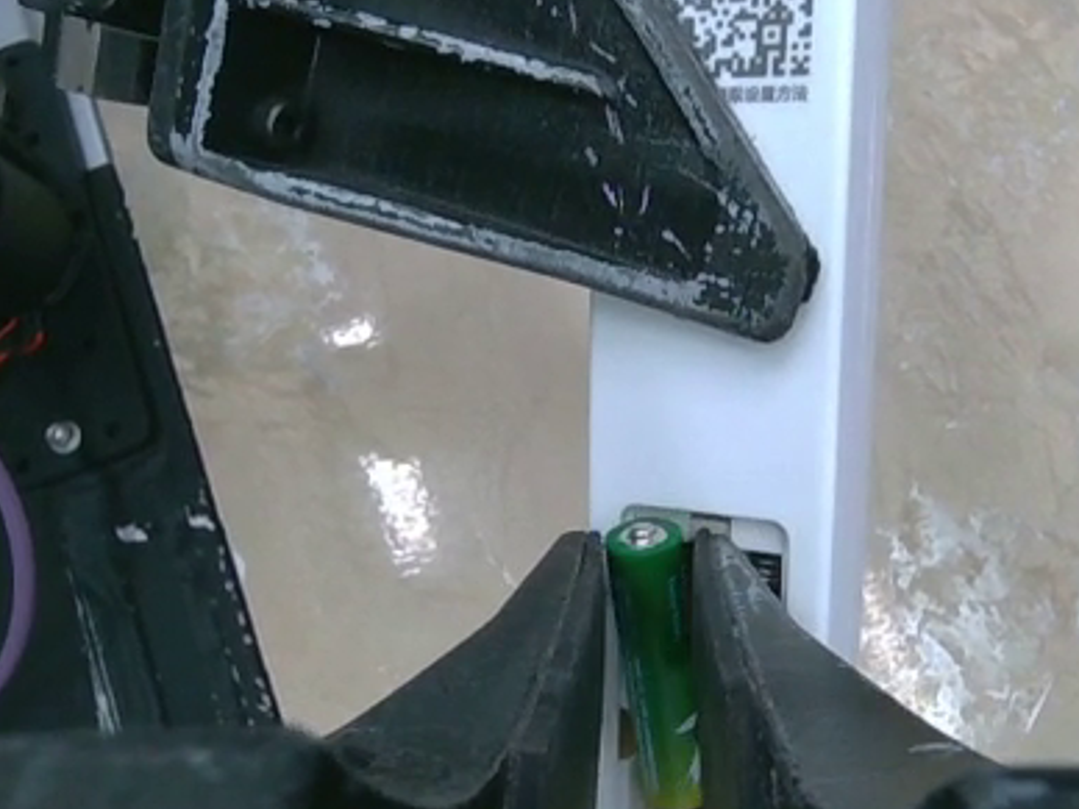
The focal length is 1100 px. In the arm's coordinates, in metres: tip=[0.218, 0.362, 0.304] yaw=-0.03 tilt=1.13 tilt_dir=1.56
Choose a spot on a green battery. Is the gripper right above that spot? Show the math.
Green battery: at (654, 674)
Where the gripper would land: (648, 554)
Gap right in the image ≈ 0.000 m
Gap up in the image ≈ -0.016 m
Image right, in the arm's axes = (cos(yaw), sin(yaw)) = (cos(-0.03), sin(-0.03)) = (1.000, -0.030)
Image up, in the arm's axes = (-sin(yaw), cos(yaw)) = (0.030, 1.000)
Move = gap right × image right + gap up × image up = 0.000 × (1.000, -0.030) + (-0.016) × (0.030, 1.000) = (0.000, -0.016) m
Target = tip + move = (0.218, 0.362) + (0.000, -0.016) = (0.218, 0.346) m
Distance to move = √(0.000² + (-0.016)²) = 0.016 m
Lined up (within 0.02 m)? 0.016 < 0.02, so yes
